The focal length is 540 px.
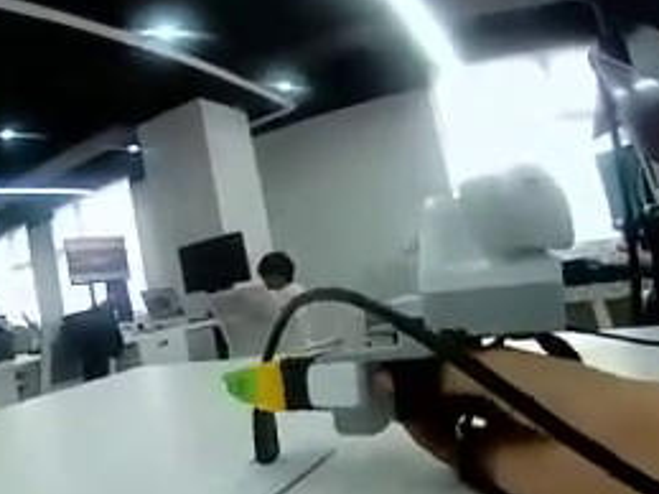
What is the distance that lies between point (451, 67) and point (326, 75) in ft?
3.726

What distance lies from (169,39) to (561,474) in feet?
13.283

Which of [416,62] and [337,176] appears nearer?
[416,62]

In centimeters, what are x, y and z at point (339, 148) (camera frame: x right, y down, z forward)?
(12.9, -100.4, 547.0)

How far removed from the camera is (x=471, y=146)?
4.805 m

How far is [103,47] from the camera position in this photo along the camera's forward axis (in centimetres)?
359.8

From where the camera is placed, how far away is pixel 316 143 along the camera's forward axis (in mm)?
5586

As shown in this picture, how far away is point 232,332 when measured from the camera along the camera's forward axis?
2.639m

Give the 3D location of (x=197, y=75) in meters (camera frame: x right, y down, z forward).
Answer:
(-1.059, -1.524, 4.416)

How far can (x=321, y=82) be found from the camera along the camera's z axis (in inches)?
196.22

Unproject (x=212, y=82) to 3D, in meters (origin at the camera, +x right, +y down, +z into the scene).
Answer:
(-0.971, -1.505, 4.620)

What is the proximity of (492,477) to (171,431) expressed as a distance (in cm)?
30.9

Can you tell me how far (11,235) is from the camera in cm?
538.3

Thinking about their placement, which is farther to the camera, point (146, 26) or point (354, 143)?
point (354, 143)

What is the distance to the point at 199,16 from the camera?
11.553 ft

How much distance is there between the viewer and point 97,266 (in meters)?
3.884

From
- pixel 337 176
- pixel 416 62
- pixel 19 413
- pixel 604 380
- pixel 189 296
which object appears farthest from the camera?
pixel 337 176

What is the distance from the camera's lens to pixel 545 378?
214 mm

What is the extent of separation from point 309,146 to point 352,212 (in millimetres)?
854

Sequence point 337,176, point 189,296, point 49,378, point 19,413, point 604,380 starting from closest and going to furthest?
point 604,380, point 19,413, point 49,378, point 189,296, point 337,176

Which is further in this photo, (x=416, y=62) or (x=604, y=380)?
(x=416, y=62)

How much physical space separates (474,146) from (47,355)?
13.140 feet

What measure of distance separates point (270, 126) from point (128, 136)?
154.9 centimetres
